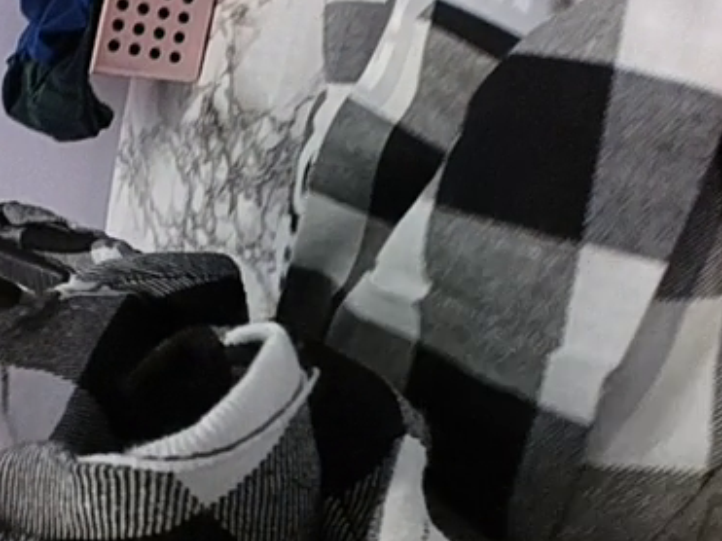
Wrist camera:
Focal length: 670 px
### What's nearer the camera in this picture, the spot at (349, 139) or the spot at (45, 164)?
spot at (349, 139)

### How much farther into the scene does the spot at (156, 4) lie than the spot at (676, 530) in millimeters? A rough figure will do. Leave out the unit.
285

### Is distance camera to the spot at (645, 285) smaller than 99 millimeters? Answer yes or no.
No.

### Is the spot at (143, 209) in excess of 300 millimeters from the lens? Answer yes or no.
Yes.

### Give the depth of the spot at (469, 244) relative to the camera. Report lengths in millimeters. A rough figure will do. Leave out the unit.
172

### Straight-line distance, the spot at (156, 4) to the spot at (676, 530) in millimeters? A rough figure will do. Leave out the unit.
442

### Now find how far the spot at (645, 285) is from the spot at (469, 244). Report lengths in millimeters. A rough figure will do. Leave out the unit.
47

